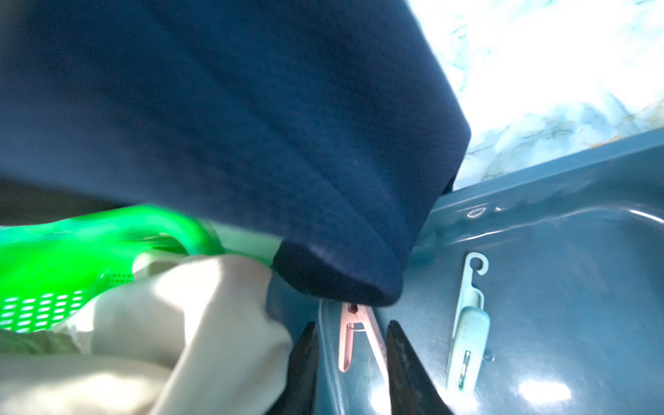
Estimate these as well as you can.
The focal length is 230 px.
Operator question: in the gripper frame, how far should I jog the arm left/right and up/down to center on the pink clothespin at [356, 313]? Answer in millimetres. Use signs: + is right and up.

[7, -45]

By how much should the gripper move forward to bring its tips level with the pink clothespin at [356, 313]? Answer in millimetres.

47

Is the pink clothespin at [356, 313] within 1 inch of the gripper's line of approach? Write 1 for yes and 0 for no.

0

